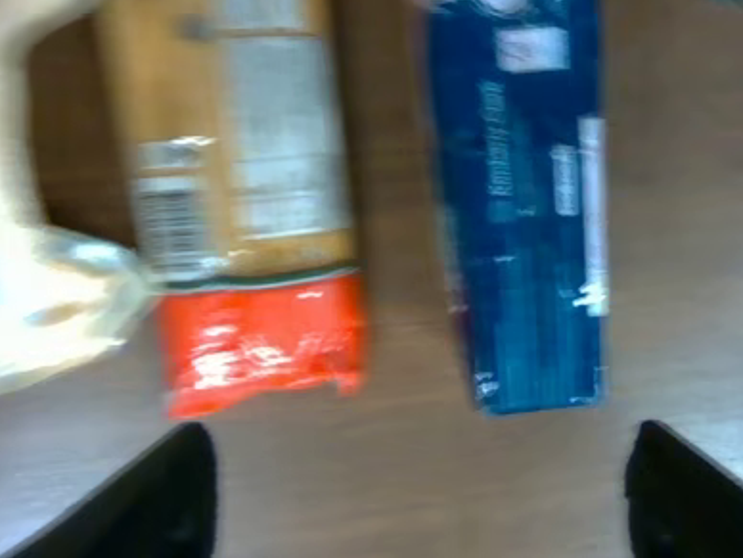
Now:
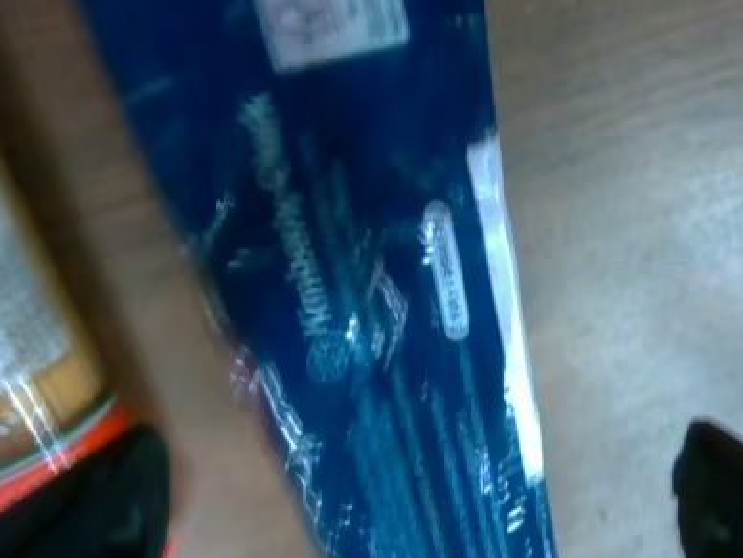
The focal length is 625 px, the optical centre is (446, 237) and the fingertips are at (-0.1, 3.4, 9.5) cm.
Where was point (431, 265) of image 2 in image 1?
[558, 174]
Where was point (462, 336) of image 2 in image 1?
[565, 215]
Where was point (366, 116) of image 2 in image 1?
[538, 96]
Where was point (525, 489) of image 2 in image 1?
[586, 317]
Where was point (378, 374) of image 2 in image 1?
[521, 225]
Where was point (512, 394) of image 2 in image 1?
[589, 257]
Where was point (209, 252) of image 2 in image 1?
[449, 146]
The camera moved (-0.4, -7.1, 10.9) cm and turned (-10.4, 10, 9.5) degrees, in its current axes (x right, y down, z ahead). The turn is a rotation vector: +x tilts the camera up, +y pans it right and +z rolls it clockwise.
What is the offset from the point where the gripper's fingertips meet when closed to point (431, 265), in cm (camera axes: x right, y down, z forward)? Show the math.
In image 1: (558, 174)
Lens distortion: small
Without the rotation = (558, 174) rotated by (10.4, -10, -9.5) degrees = (428, 49)
Disparity in y = 49 - 265 = -216 px
Pixels from centre = 49 - 237 = -188 px
Depth = (focal length × move down - pixels from centre × move ahead) / disparity = (625 × (-7.1) - (-188) × 10.9) / (-216) = (-4437.5 - (-2049.2)) / (-216) = -2388.3 / (-216) = 11.1 cm
Right of the camera = (x - centre x) × depth / focal length = (431 - 446) × 11.1 / 625 = -0.3 cm
Down from the camera = (y - centre y) × depth / focal length = (265 - 237) × 11.1 / 625 = 0.5 cm
Offset = (right, down, depth) - fingertips = (-0.3, 0.5, 11.1) - (-0.1, 3.4, 9.5) = (-0.2, -2.9, 1.6) cm
Between the fingers? no
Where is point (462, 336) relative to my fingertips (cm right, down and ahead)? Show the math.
In image 1: (565, 215)
Lens distortion: small
Without the rotation = (565, 215) rotated by (10.4, -10, -9.5) degrees = (442, 90)
Disparity in y = 90 - 336 = -246 px
Pixels from centre = 90 - 237 = -147 px
Depth = (focal length × move down - pixels from centre × move ahead) / disparity = (625 × (-7.1) - (-147) × 10.9) / (-246) = (-4437.5 - (-1602.3)) / (-246) = -2835.2 / (-246) = 11.5 cm
Right of the camera = (x - centre x) × depth / focal length = (462 - 446) × 11.5 / 625 = 0.3 cm
Down from the camera = (y - centre y) × depth / focal length = (336 - 237) × 11.5 / 625 = 1.8 cm
Offset = (right, down, depth) - fingertips = (0.3, 1.8, 11.5) - (-0.1, 3.4, 9.5) = (0.4, -1.6, 2.0) cm
Between the fingers? no
